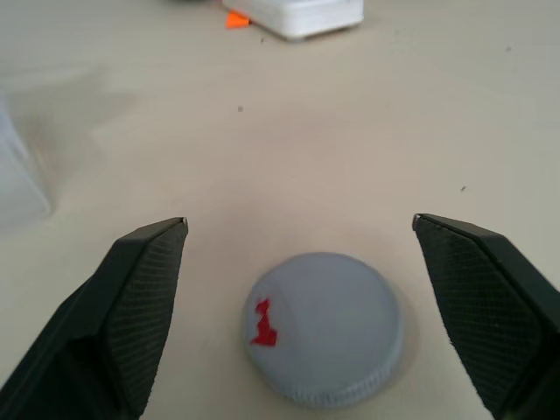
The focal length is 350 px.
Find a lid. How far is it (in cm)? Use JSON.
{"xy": [325, 326], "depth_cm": 11.3}
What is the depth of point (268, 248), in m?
0.144
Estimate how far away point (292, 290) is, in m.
0.124
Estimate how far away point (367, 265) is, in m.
0.130
